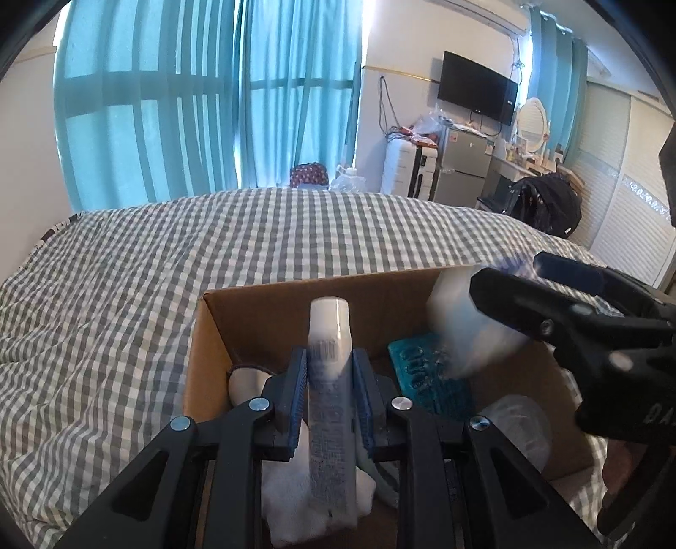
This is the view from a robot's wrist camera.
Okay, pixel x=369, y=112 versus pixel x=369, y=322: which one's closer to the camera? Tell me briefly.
Measured from the camera, the closer of pixel x=369, y=112 and pixel x=369, y=322 is pixel x=369, y=322.
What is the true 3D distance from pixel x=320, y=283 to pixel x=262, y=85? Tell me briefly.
As the crow flies, pixel x=320, y=283 to pixel x=262, y=85 is 203.6 cm.
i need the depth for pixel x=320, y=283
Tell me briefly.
From the lens, pixel x=320, y=283 is about 15.6 cm away.
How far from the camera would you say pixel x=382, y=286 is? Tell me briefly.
The distance between the lens and pixel x=382, y=286 is 16.7 cm.
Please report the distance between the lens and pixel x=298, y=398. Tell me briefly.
The depth of pixel x=298, y=398 is 8.8 cm.
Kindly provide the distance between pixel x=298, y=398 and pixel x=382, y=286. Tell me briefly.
Pixel x=382, y=286 lies at a distance from pixel x=298, y=398 of about 10.0 cm.
